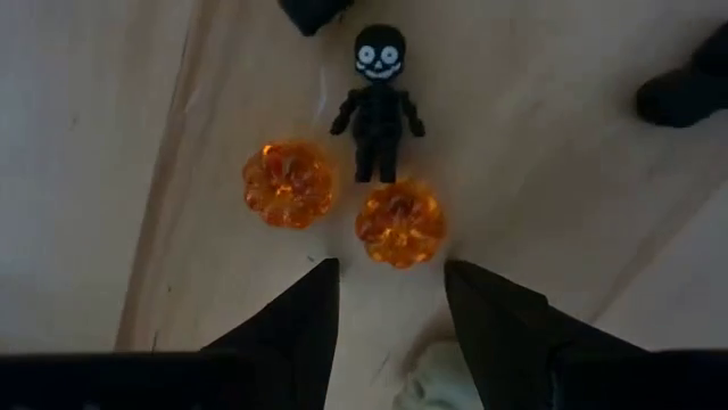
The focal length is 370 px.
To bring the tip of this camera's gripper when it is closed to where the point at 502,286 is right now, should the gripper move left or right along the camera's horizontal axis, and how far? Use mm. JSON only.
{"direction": "right", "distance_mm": 21}

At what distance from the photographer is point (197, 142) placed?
9.9 cm

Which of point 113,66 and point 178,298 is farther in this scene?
point 178,298

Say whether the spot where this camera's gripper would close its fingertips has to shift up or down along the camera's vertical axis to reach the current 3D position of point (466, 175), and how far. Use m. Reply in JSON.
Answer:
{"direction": "up", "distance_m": 0.028}

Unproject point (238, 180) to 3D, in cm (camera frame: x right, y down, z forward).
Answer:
(-3.6, -0.8, 10.2)

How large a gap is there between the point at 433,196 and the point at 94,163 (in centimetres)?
9.5

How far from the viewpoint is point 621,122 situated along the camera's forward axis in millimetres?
92

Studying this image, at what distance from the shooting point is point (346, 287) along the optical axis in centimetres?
11.5

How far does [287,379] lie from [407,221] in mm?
54

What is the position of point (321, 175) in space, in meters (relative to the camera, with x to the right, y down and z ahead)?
(-0.012, -0.009, 0.097)

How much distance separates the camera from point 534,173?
98mm

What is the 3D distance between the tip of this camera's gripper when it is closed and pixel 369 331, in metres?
0.027

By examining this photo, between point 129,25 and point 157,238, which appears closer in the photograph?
point 129,25

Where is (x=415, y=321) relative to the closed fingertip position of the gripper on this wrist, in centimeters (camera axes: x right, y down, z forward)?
(0.6, 1.8, 1.0)

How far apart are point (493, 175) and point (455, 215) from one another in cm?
1.5

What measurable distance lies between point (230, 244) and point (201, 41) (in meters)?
0.056

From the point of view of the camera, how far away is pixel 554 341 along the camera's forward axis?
0.060 meters

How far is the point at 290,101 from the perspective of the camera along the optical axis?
0.094 metres

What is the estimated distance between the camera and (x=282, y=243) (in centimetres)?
11.0

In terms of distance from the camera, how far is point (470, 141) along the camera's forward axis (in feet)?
0.314

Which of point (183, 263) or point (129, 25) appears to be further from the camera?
point (183, 263)

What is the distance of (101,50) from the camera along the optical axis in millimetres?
90

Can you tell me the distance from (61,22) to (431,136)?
0.309 feet

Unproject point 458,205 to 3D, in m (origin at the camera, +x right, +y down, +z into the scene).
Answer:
(0.026, -0.001, 0.103)
